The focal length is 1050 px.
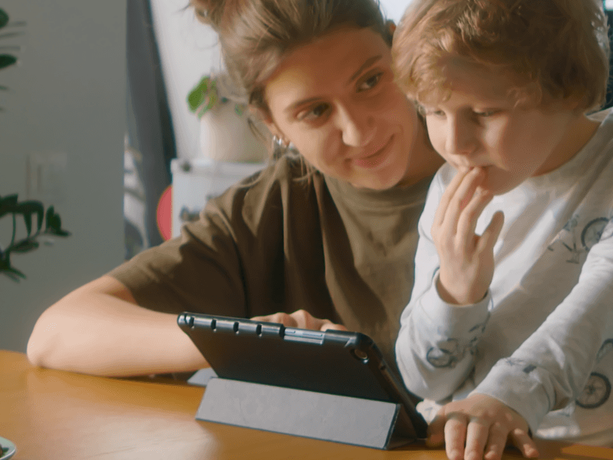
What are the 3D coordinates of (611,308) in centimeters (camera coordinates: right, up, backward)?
(27, -7, -91)

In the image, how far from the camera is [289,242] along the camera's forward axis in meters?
1.48

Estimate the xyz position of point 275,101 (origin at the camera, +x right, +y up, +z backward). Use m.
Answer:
(-0.04, 0.16, -1.34)

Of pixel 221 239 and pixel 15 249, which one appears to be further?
pixel 15 249

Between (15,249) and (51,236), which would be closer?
(15,249)

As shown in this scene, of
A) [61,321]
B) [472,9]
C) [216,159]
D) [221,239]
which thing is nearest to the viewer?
[472,9]

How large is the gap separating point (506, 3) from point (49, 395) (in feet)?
1.94

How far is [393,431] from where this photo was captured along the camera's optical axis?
813mm

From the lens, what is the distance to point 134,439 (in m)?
0.88

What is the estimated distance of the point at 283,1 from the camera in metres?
1.31

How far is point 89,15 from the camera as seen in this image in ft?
8.60

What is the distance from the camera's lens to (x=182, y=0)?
3.83m

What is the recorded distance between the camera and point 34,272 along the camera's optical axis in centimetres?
257

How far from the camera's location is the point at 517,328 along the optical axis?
103 centimetres

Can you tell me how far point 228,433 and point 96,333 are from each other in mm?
349

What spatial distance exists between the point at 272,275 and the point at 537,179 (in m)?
0.52

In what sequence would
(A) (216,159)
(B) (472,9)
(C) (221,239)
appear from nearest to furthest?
1. (B) (472,9)
2. (C) (221,239)
3. (A) (216,159)

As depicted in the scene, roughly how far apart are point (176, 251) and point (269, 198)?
16 cm

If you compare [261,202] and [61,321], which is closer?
[61,321]

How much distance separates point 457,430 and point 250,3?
0.73 meters

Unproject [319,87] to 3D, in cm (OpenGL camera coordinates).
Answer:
(2, 17, -129)

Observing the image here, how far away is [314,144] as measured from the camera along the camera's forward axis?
132cm

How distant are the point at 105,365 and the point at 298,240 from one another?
40 cm
